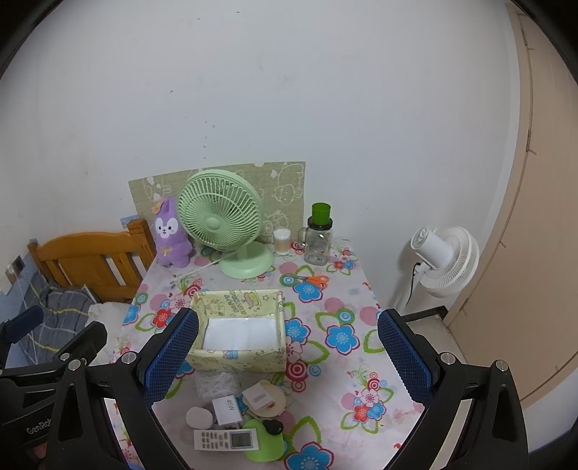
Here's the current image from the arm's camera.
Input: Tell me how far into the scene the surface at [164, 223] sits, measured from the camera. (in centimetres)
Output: Approx. 62.5 centimeters
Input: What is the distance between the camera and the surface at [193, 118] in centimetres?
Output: Approx. 51.9 centimeters
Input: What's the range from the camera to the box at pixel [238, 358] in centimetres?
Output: Approx. 35.1 centimeters
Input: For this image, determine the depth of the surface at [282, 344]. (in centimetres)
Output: Approx. 36.6 centimeters
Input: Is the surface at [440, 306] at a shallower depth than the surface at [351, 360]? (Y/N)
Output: N
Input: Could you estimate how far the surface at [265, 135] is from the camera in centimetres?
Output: Approx. 58.0 centimeters
